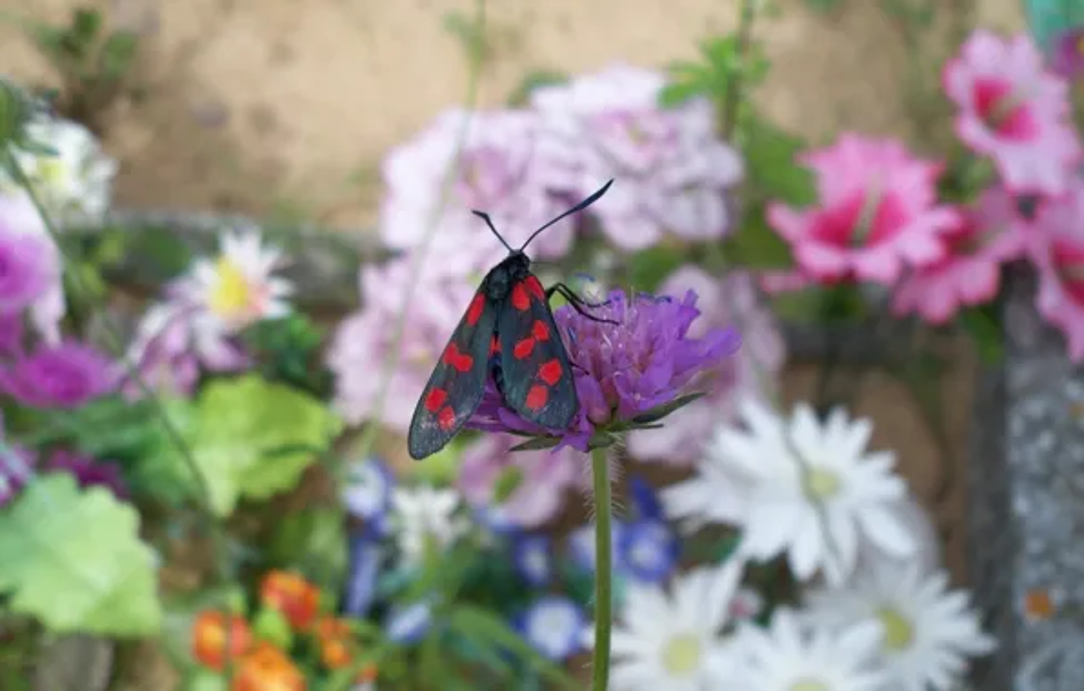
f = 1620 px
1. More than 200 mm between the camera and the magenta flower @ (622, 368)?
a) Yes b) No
b)
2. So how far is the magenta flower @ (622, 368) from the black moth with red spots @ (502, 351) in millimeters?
10 mm
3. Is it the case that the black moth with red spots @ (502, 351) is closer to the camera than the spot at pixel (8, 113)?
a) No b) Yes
b)
